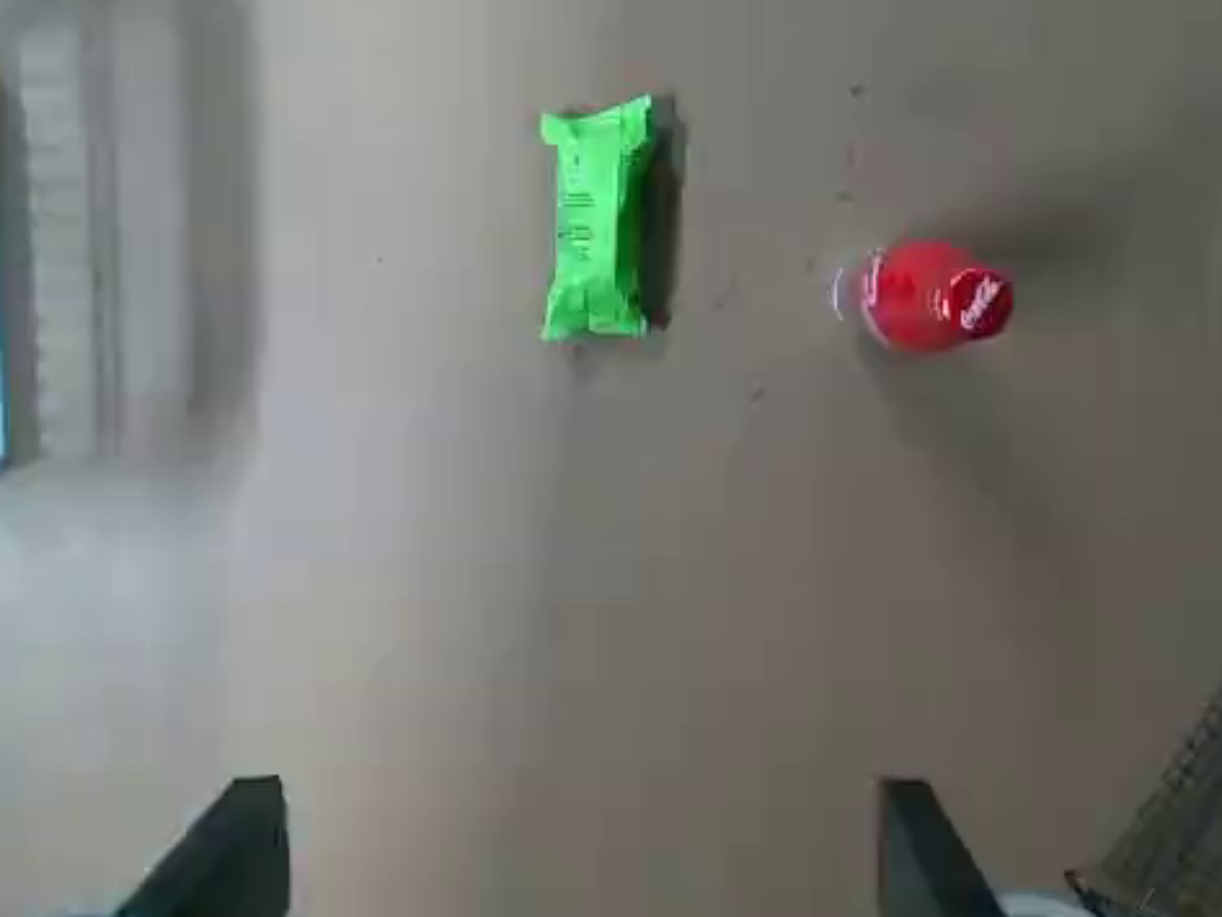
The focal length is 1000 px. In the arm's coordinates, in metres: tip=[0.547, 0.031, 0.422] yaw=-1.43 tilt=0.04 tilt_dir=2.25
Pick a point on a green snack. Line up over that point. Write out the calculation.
Green snack: pixel (603, 148)
Where the gripper would land: (659, 433)
Offset right in the picture ≈ -0.026 m
Offset up in the picture ≈ 0.151 m
Picture right, in the arm's axes = (cos(yaw), sin(yaw)) = (cos(-1.43), sin(-1.43)) = (0.140, -0.990)
Picture up, in the arm's axes = (-sin(yaw), cos(yaw)) = (0.990, 0.140)
Move = offset right × picture right + offset up × picture up = -0.026 × (0.140, -0.990) + 0.151 × (0.990, 0.140) = (0.146, 0.047) m
Target = tip + move = (0.547, 0.031) + (0.146, 0.047) = (0.693, 0.078) m
Length of the move = √(0.146² + 0.047²) = 0.153 m
Lined up to begin with (within 0.02 m)? 0.153 ≥ 0.02, so no
